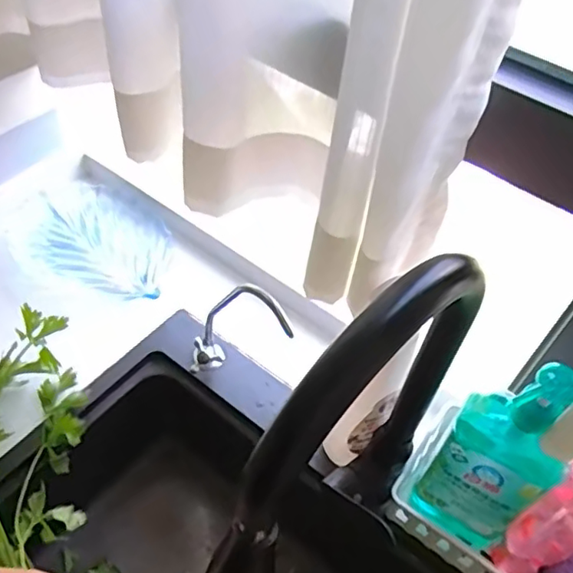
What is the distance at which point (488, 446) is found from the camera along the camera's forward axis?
1.669ft

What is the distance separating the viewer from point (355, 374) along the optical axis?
0.288m

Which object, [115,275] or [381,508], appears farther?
[115,275]

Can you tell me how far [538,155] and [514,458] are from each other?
0.454m

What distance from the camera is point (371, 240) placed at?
18.87 inches

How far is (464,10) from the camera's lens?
13.40 inches

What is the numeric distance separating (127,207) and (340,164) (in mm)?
560

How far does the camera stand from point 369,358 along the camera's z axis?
0.288 m

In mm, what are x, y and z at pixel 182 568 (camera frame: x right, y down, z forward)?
(-137, 371, 777)

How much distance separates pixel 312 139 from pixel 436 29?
24.1 cm

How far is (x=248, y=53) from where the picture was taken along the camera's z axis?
19.59 inches

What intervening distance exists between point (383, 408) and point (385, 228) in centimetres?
22.0

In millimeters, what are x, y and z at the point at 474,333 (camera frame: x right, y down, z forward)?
(189, 47, 591)

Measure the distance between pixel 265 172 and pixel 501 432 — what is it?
1.071 feet

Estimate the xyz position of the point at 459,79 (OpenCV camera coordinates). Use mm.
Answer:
(112, -134, 380)

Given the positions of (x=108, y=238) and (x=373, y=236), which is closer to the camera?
(x=373, y=236)

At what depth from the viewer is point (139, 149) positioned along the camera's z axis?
2.035 feet

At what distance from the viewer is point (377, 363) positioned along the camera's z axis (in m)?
0.289

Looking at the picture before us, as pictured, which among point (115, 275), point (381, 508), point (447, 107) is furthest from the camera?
point (115, 275)

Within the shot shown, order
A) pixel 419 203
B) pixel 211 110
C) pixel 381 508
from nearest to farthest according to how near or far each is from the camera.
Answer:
pixel 419 203 < pixel 211 110 < pixel 381 508

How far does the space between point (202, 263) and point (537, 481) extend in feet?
1.685

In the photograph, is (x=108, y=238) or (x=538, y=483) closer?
(x=538, y=483)

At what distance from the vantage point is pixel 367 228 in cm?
47.1
